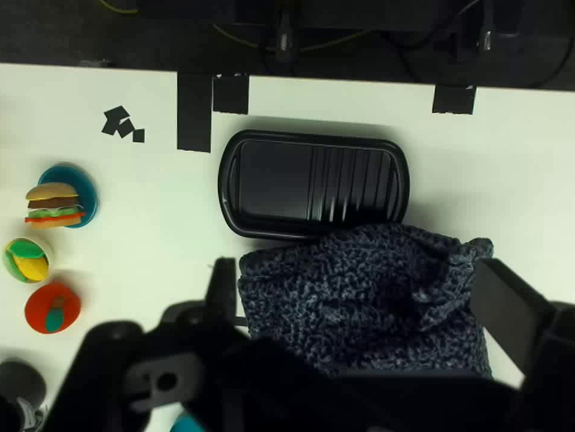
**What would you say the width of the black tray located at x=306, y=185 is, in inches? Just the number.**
5.7

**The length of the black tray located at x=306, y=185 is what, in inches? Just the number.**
10.3

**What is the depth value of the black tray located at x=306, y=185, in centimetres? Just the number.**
62.0

